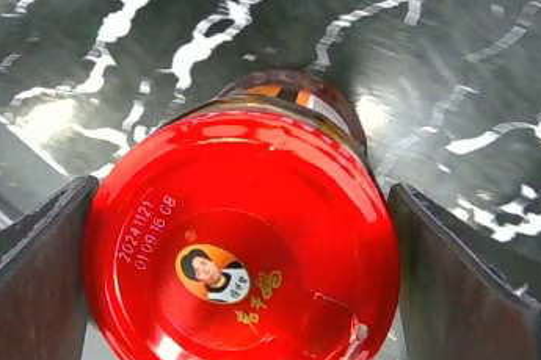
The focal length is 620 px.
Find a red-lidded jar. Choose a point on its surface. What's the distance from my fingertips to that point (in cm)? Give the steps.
Where the fingertips would meet: at (246, 199), depth ≈ 14.9 cm
Red-lidded jar: at (242, 273), depth ≈ 11.6 cm
Forward = object depth - fingertip depth = 11.6 - 14.9 = -3.3 cm
Right of the fingertips ≈ 0.0 cm
Down from the fingertips ≈ 1.0 cm
Total distance = √(forward² + right² + down²) = √((-3.3)² + 0.0² + 1.0²) = 3.4 cm
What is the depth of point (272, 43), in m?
0.254
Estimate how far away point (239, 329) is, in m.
0.118
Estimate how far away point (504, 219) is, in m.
0.257
